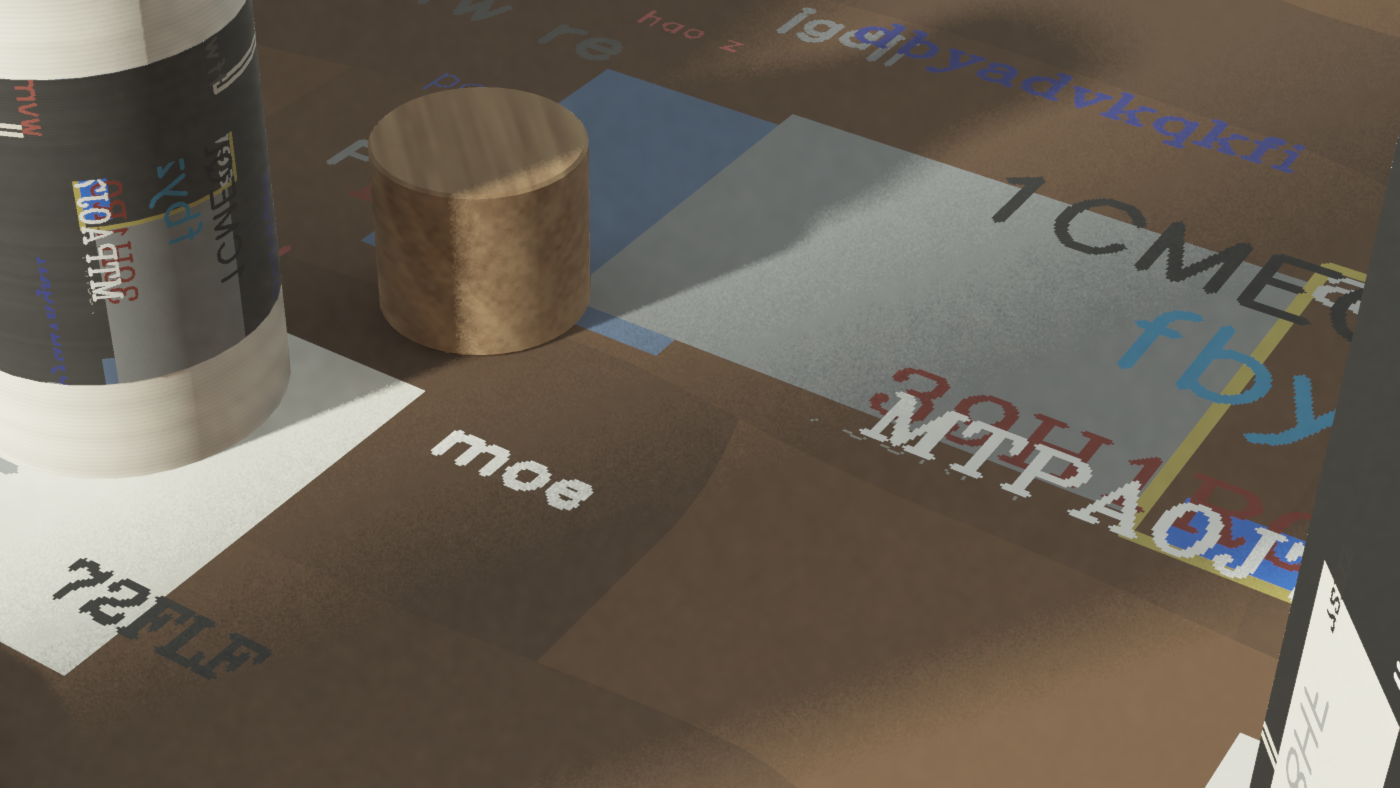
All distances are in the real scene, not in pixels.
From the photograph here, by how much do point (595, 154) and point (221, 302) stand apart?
9.1 centimetres

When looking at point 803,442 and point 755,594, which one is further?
point 803,442

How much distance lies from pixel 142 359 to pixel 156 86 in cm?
3.8

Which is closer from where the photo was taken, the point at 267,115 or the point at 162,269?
the point at 162,269

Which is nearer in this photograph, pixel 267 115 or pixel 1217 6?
pixel 267 115

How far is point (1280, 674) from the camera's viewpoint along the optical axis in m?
0.166

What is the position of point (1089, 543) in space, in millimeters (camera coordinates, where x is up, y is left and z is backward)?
(-19, -49, -289)

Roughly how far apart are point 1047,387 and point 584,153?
72mm

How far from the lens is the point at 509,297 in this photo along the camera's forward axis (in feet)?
1.031

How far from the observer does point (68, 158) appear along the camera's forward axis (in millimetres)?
268

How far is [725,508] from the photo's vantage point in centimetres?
29.4

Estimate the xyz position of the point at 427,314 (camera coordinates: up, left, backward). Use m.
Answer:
(0.011, 0.038, -0.317)

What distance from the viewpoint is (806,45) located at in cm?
39.6

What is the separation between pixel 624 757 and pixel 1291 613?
0.362ft

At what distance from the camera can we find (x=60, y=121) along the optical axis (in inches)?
10.43

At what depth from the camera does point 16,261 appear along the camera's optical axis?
27.7 cm

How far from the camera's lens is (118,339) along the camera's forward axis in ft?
0.931
